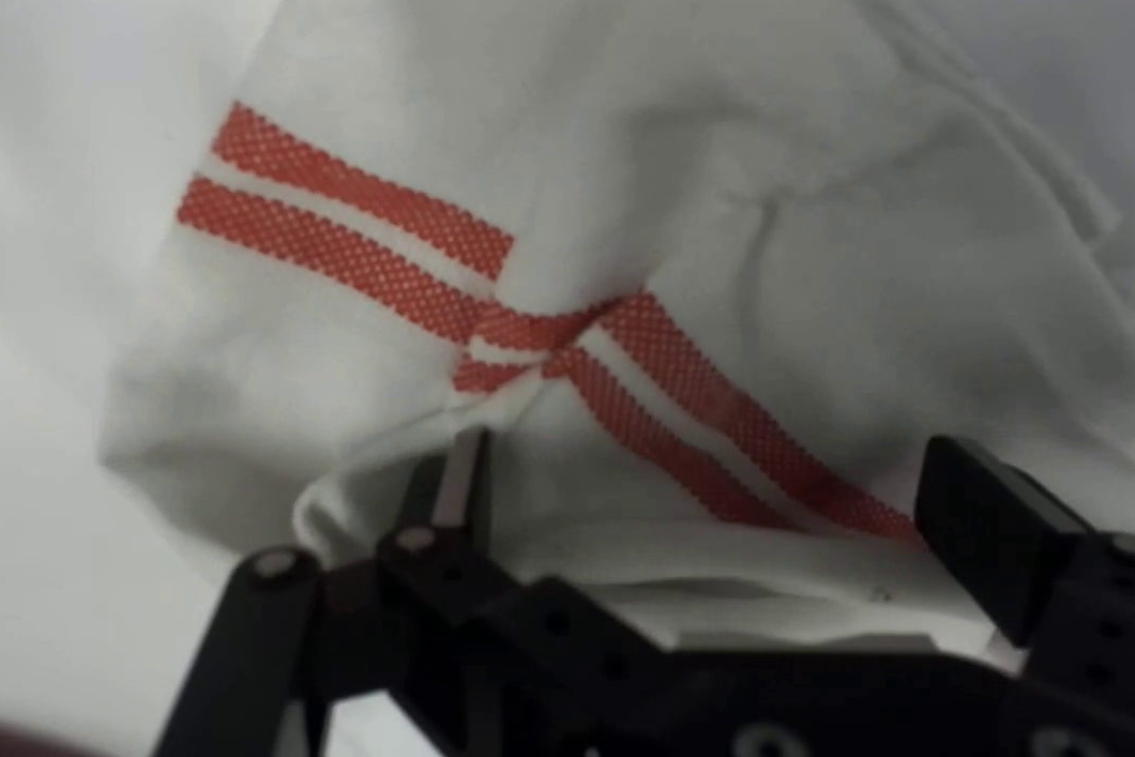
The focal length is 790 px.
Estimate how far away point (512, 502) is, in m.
0.16
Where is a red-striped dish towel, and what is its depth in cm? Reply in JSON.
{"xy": [665, 228], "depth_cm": 14.2}
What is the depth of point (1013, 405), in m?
0.16
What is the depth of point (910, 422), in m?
0.16
